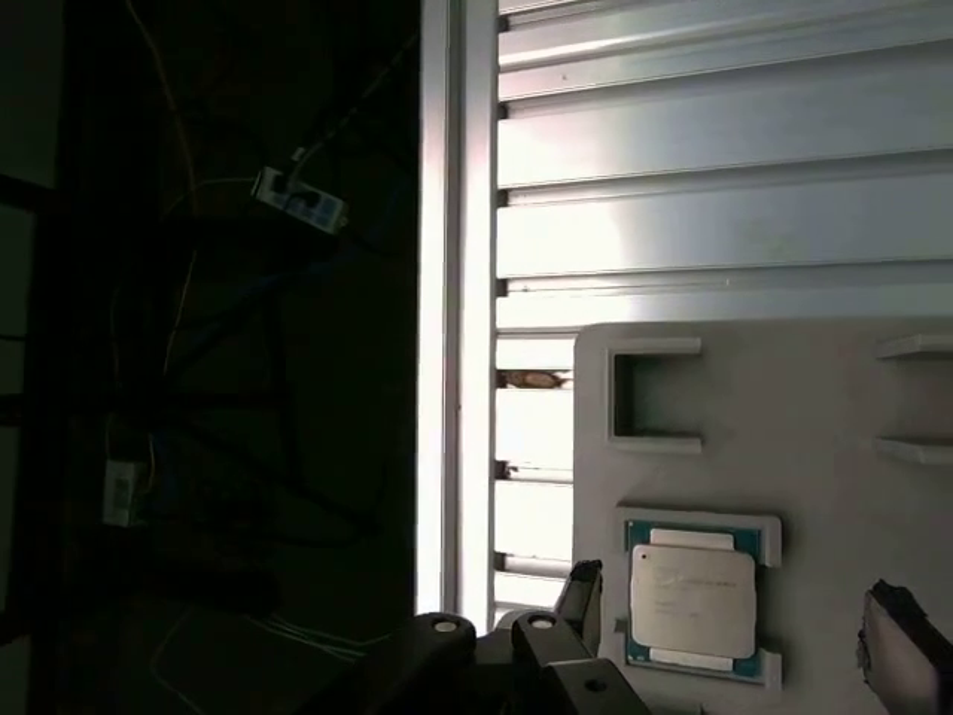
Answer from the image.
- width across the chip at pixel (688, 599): 4.3 cm
